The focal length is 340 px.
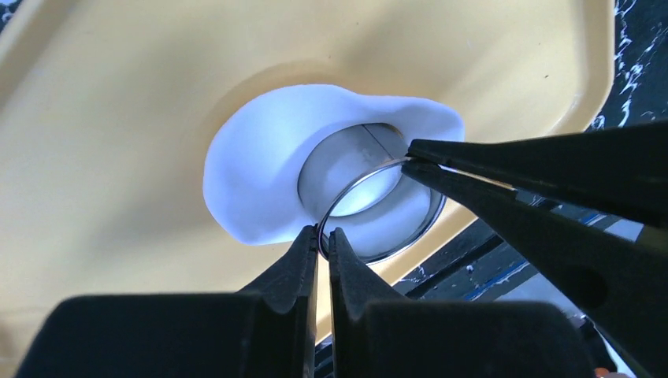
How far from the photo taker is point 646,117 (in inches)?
9.76

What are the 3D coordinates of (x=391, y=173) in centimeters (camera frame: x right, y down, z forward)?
(2.8, -0.8, 15.3)

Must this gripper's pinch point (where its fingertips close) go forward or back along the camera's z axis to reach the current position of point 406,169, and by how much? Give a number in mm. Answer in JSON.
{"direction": "back", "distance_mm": 23}

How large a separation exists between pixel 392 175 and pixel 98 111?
114mm

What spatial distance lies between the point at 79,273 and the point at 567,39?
245 millimetres

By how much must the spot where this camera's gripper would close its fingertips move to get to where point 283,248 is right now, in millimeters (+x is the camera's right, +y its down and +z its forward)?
(-21, 12, 34)

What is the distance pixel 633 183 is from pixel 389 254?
0.104 meters

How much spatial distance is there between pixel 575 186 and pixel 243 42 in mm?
99

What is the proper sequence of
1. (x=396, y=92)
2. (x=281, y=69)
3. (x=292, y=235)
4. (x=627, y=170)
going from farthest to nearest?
(x=292, y=235), (x=396, y=92), (x=281, y=69), (x=627, y=170)

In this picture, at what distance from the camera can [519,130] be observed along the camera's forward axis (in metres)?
0.193

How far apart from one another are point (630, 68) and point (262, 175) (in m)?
0.227

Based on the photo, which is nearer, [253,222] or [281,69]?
[281,69]

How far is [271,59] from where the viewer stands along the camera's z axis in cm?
11.5

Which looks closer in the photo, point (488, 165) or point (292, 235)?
point (488, 165)

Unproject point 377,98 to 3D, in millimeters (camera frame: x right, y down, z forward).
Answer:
(19, -36, 130)

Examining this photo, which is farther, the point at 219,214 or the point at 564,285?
the point at 219,214

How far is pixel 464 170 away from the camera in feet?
0.343

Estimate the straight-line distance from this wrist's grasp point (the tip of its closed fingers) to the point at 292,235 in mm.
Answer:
21

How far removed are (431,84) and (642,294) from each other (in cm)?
11.2

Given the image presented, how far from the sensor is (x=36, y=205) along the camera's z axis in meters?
0.117

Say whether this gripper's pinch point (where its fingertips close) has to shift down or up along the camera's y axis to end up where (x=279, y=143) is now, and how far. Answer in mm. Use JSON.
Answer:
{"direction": "up", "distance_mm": 36}

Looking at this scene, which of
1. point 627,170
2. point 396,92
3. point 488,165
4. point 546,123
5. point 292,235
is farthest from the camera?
point 546,123

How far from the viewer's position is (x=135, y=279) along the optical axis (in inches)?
6.17

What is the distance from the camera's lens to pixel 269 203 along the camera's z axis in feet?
0.473

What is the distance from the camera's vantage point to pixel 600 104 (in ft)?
0.612

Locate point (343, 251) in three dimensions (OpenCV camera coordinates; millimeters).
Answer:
(5, 19, 109)

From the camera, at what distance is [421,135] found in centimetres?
15.2
